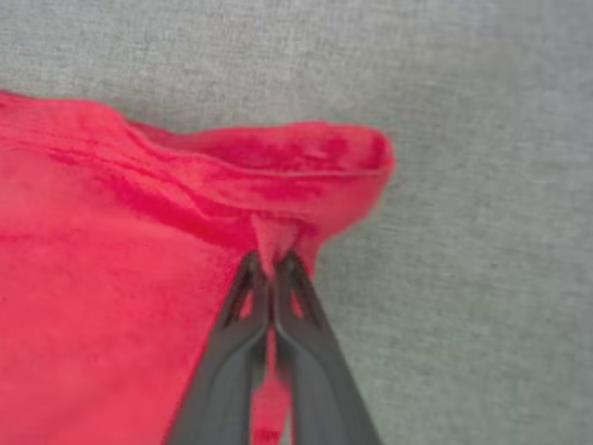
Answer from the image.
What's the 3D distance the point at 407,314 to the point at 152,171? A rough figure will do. It's about 4 in.
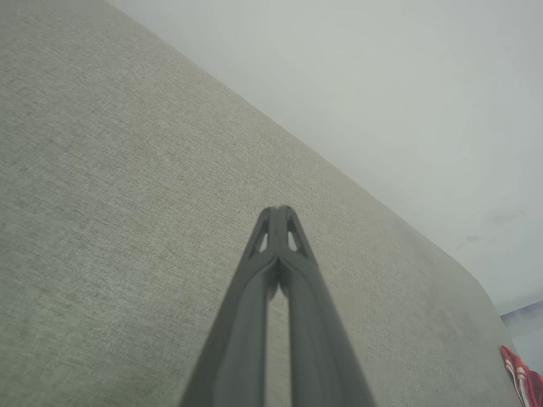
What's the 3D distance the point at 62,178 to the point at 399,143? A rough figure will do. It's about 25 in.
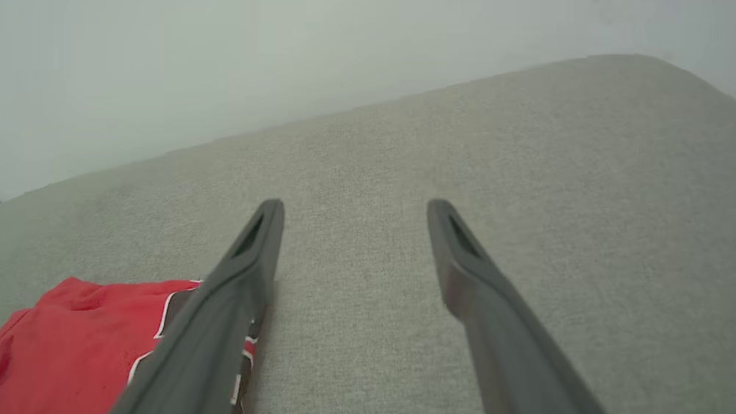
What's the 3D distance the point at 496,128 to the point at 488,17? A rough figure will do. It's about 12 in.
